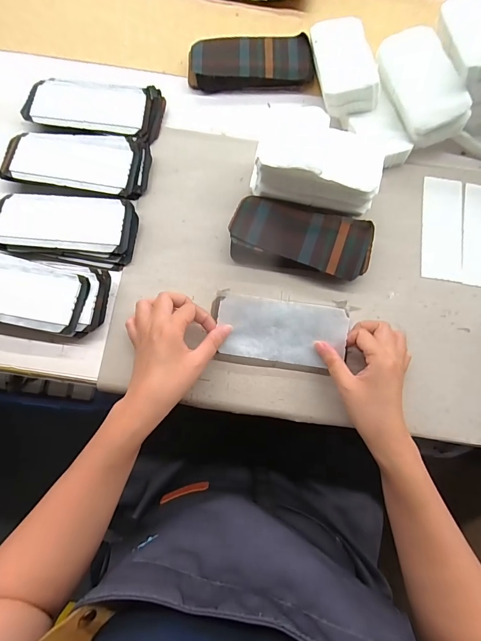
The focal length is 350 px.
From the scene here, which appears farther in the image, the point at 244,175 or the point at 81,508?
the point at 244,175

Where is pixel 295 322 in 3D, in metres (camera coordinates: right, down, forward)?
(0.063, 0.002, 0.404)

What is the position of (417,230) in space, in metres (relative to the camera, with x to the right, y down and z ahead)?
(0.235, -0.119, 0.465)

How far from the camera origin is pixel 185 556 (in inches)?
10.10

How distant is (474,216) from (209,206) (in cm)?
35.4

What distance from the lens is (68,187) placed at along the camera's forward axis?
17.70 inches

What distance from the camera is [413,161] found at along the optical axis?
487 mm

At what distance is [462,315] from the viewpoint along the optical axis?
433 millimetres

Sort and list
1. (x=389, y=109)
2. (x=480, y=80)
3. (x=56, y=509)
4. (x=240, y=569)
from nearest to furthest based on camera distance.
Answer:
1. (x=240, y=569)
2. (x=56, y=509)
3. (x=480, y=80)
4. (x=389, y=109)

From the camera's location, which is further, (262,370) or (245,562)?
(262,370)

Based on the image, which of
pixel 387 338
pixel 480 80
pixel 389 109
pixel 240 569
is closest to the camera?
pixel 240 569

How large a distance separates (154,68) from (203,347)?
1.442 ft

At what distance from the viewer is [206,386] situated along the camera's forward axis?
1.324 ft

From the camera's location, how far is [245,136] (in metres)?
0.495

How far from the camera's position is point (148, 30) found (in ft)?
1.744

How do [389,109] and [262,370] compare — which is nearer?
[262,370]

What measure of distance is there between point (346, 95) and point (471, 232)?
9.52 inches

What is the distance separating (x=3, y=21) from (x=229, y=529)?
774 mm

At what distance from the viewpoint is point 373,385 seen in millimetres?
354

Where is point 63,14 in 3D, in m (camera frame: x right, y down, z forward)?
(-0.276, -0.478, 0.545)

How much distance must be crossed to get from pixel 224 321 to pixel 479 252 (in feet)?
1.130

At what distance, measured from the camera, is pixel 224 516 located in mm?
318

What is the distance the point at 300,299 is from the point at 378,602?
0.975 feet
